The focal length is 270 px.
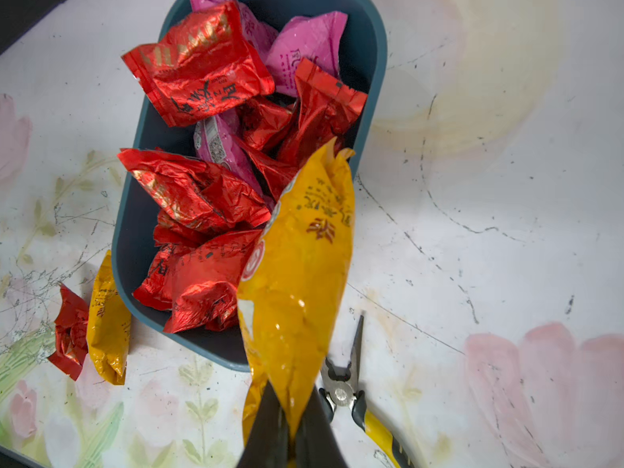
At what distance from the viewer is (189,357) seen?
0.26 metres

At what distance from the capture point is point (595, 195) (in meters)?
0.21

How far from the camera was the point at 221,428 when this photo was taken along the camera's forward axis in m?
0.26

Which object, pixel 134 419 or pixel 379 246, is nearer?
pixel 379 246

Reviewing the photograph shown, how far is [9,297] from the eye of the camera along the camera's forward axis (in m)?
0.31

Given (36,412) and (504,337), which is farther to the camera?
(36,412)

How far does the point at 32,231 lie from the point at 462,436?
1.608 ft

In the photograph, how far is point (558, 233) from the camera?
0.688ft

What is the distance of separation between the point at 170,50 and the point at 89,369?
327mm

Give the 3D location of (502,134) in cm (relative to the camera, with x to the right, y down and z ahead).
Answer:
(14.1, -7.0, 21.4)

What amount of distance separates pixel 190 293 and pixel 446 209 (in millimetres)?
198

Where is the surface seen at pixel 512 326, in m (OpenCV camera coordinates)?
(0.147, 0.064, 0.215)

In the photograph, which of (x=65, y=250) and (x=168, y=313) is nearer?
(x=168, y=313)

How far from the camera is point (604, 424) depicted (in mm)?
206

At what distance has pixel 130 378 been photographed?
274 mm

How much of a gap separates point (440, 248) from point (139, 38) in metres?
0.36

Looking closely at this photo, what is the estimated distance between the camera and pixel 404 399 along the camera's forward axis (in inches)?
8.95
